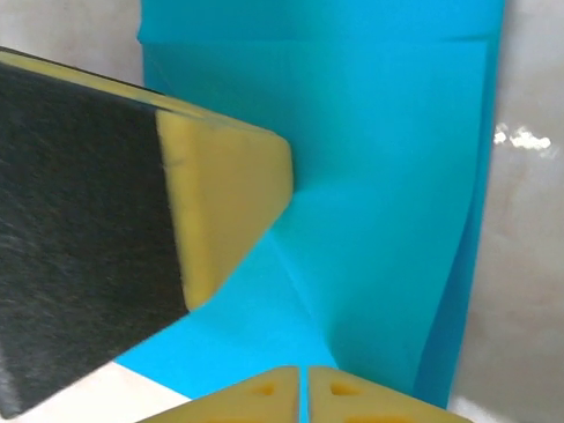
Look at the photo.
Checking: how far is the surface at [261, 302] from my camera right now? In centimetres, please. 12.0 centimetres
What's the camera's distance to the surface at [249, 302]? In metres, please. 0.122 metres
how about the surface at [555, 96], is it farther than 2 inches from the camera yes
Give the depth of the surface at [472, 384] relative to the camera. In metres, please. 0.091 metres
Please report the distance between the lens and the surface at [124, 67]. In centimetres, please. 13.2 centimetres
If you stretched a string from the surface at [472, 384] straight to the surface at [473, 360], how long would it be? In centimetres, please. 0.5 centimetres
